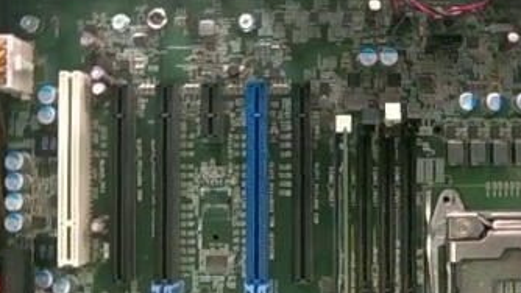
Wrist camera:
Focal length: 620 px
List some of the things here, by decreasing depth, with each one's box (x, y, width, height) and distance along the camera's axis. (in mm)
1. black memory slot: [292, 83, 22, 201], 277 mm
2. black memory slot: [108, 84, 29, 200], 274 mm
3. black memory slot: [154, 83, 29, 198], 274 mm
4. white expansion slot: [56, 72, 34, 195], 268 mm

